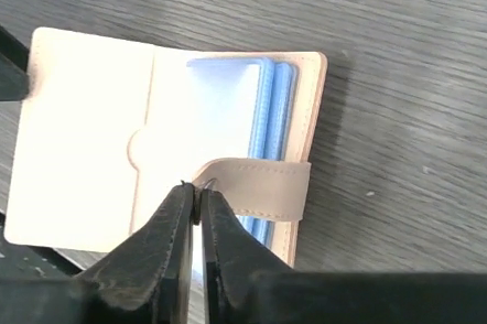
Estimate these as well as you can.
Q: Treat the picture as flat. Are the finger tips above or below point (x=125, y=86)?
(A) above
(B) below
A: (B) below
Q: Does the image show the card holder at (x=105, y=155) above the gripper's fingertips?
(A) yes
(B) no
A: (A) yes
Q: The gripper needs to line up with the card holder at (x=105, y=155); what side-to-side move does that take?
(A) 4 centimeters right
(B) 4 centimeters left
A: (B) 4 centimeters left
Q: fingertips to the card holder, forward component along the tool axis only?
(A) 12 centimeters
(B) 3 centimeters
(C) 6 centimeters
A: (C) 6 centimeters
